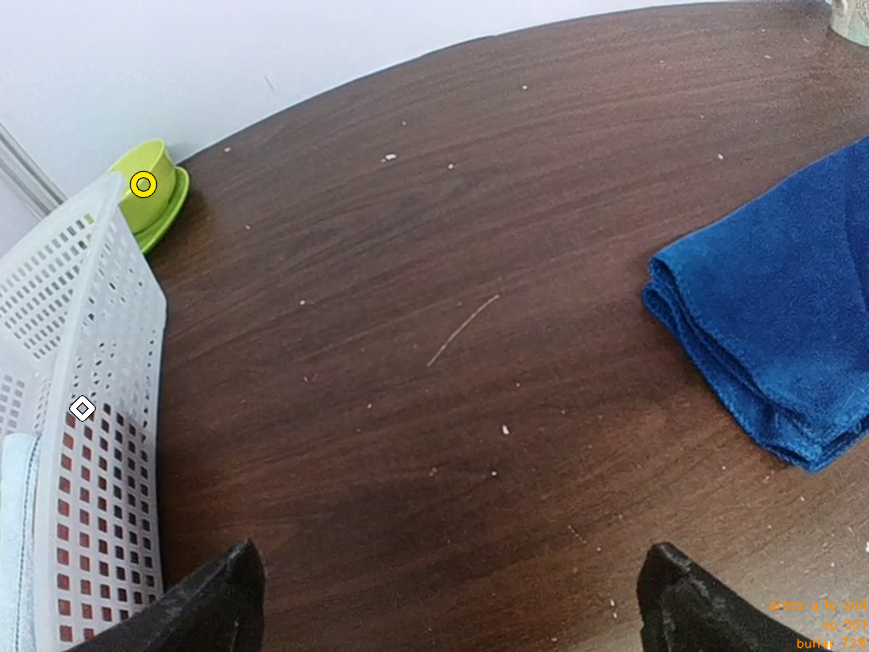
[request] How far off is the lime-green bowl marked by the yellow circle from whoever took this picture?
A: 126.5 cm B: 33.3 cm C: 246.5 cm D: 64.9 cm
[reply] B
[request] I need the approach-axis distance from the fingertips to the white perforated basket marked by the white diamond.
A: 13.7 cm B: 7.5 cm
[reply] B
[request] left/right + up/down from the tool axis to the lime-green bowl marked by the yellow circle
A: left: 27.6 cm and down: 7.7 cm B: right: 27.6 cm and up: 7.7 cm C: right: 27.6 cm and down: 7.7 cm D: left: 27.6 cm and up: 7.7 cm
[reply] D
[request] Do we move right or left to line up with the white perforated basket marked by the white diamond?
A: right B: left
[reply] B
